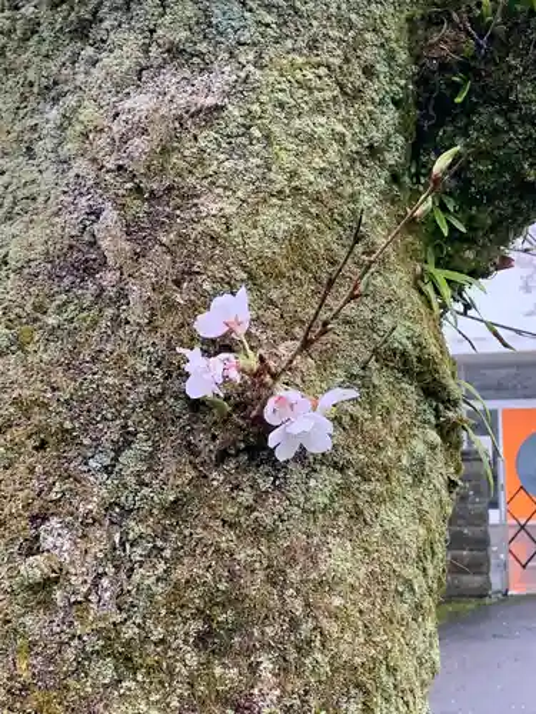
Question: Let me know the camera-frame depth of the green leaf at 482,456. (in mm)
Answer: approximately 895 millimetres

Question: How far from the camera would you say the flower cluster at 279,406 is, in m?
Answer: approximately 0.624 metres

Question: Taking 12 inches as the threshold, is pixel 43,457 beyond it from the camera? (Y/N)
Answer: Y

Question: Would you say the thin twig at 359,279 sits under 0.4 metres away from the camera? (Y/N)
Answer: N

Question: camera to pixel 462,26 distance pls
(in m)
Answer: approximately 0.822 metres

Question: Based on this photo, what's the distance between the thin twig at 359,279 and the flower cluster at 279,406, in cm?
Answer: approximately 7.6 centimetres

